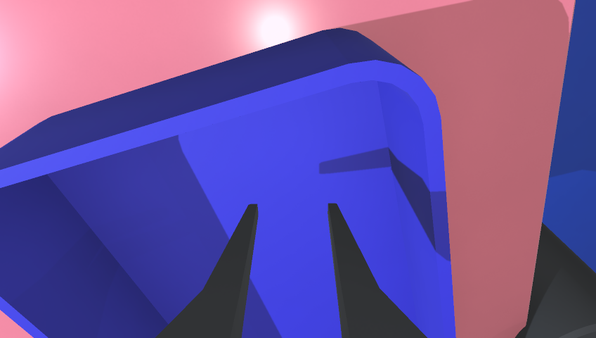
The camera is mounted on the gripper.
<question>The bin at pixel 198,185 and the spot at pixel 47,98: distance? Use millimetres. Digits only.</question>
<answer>71</answer>
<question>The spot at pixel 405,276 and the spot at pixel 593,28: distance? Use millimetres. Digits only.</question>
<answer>1321</answer>
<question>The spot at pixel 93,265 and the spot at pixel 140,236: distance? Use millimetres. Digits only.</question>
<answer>24</answer>
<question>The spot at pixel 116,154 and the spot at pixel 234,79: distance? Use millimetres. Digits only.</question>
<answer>79</answer>
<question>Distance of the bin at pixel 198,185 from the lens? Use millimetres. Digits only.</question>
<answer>161</answer>
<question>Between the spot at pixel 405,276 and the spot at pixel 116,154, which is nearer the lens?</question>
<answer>spot at pixel 116,154</answer>
